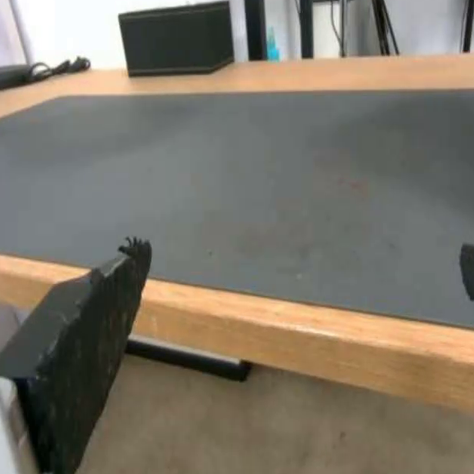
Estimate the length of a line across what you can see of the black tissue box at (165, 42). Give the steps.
Real size: about 22.9 cm
Edges: (124, 47), (231, 35)
Size in the image = sqrt((231 - 124)^2 + (47 - 35)^2) = 108 px
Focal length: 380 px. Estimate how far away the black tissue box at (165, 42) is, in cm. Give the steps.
Distance from the camera = focal length * real size / size in the image = 380 * 22.9 / 108 = 80.6 cm
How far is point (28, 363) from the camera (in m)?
0.08
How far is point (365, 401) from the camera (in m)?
1.15
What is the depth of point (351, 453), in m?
1.03
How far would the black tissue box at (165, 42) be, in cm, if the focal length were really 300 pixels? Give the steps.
Distance from the camera = focal length * real size / size in the image = 300 * 22.9 / 108 = 63.6 cm
